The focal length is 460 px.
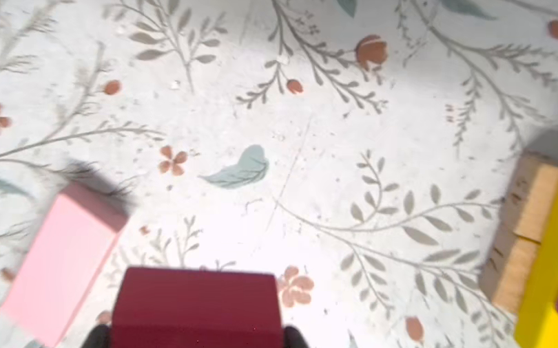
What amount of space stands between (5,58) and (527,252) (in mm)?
212

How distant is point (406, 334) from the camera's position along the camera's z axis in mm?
206

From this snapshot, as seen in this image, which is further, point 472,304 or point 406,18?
point 472,304

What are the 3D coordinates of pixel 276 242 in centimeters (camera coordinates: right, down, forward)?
(-0.3, 2.5, 19.8)

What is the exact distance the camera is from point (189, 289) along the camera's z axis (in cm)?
9.1

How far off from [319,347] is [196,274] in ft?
0.415

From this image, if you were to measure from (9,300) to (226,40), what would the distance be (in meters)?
0.139

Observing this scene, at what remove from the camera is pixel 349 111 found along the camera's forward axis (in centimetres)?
18.4

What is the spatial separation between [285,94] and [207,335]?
0.376ft

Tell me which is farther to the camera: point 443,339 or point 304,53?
point 443,339

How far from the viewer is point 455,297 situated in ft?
0.659

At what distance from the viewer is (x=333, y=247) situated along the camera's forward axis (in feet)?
0.649

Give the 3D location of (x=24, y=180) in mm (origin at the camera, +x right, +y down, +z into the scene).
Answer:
(-115, 3, 196)

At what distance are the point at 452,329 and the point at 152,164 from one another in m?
0.131

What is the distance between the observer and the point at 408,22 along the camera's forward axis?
17.5 centimetres

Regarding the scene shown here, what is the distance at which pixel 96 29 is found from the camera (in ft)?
0.582

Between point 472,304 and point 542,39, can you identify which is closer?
point 542,39

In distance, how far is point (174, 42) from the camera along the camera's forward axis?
0.585 ft

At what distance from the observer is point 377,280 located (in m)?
0.201

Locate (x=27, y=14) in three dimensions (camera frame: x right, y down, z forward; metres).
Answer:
(-0.108, -0.063, 0.177)

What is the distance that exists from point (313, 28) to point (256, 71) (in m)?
0.027
